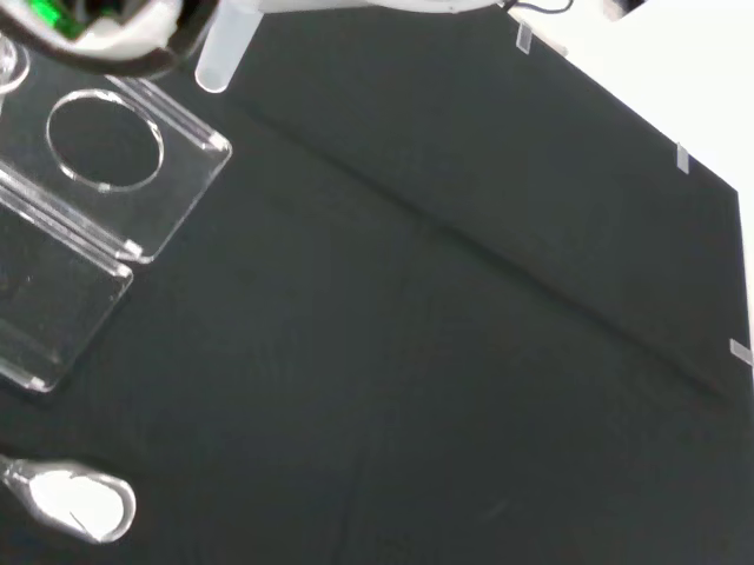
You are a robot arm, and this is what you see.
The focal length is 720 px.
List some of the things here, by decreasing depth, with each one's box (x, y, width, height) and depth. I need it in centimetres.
1. clear acrylic rack: [0, 36, 232, 356], 49.1 cm
2. metal spoon: [0, 456, 137, 88], 39.7 cm

